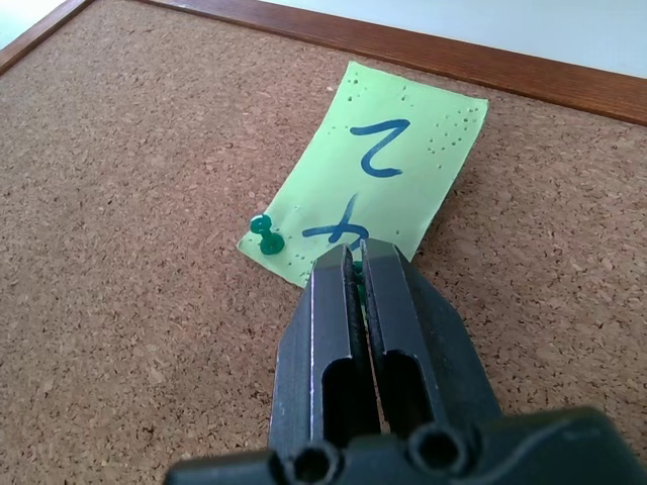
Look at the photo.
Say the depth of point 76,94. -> 193 mm
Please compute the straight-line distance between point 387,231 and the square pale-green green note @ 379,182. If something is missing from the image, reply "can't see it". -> 18 mm
